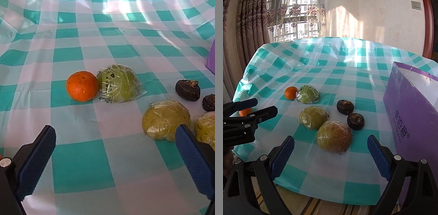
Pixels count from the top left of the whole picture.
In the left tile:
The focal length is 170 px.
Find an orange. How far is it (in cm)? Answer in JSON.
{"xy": [82, 86], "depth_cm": 20.5}
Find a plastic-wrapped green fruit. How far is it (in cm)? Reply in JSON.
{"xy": [119, 83], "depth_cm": 21.8}
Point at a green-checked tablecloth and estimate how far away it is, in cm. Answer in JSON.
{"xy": [89, 44], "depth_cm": 36.4}
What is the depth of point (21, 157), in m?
0.071
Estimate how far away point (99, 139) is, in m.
0.180
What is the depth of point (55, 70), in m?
0.274
